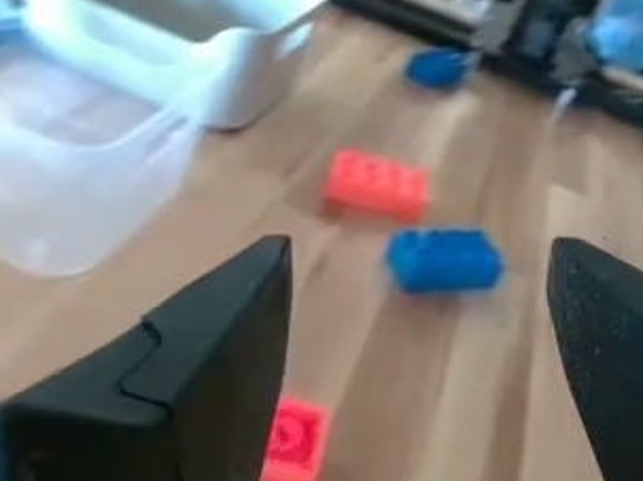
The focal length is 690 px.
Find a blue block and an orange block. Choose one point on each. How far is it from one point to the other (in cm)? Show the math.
Blue block: pixel (442, 261), depth ≈ 39.5 cm
Orange block: pixel (380, 187), depth ≈ 44.5 cm
Gap in the image plane ≈ 5.3 cm
Depth gap = 44.5 − 39.5 = 5.0 cm
Total distance = √(gap in the image plane² + depth gap²) = √(5.3² + 5.0²) = 7.3 cm
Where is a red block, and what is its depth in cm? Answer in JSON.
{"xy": [296, 450], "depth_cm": 26.6}
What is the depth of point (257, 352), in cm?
8.1
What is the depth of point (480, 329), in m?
0.39
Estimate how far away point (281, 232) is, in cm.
40.5
